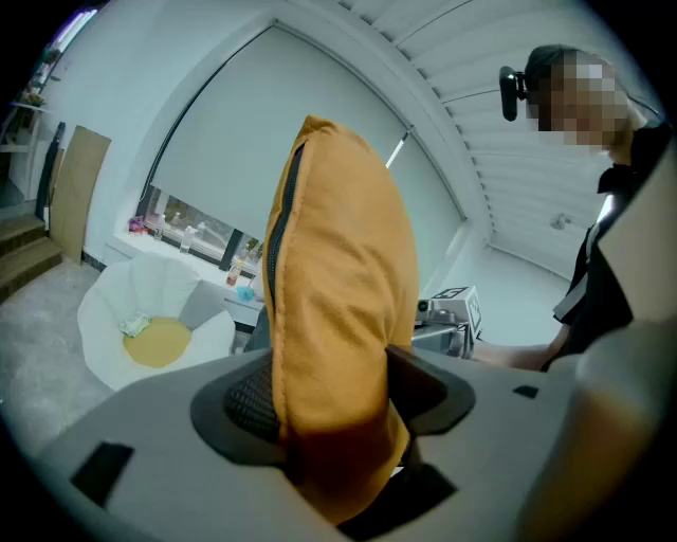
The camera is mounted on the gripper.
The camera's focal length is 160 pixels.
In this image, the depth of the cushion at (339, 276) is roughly 6.9 cm.
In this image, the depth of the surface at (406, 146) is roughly 138.7 cm.
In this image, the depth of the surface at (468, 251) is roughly 213.7 cm.
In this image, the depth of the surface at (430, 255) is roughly 208.4 cm.
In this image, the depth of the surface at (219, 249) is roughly 128.6 cm.
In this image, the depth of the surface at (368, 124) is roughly 117.5 cm.
